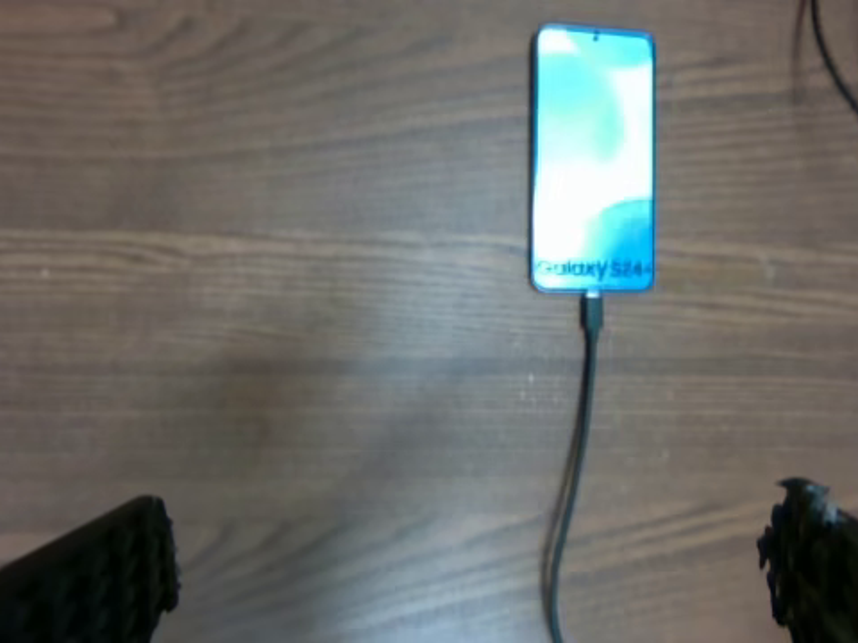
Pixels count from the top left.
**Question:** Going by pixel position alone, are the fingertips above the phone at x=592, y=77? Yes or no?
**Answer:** no

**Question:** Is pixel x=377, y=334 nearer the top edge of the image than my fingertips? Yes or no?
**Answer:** yes

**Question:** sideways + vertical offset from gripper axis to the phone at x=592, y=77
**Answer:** right by 3.3 inches and up by 2.0 inches

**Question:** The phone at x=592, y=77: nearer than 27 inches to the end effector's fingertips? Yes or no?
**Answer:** yes

